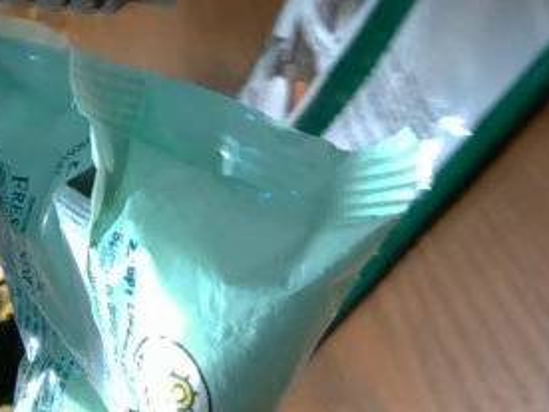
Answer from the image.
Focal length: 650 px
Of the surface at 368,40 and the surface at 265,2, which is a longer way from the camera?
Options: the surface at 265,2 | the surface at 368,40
the surface at 265,2
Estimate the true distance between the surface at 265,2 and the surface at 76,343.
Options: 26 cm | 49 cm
26 cm
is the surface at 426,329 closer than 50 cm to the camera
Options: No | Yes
Yes
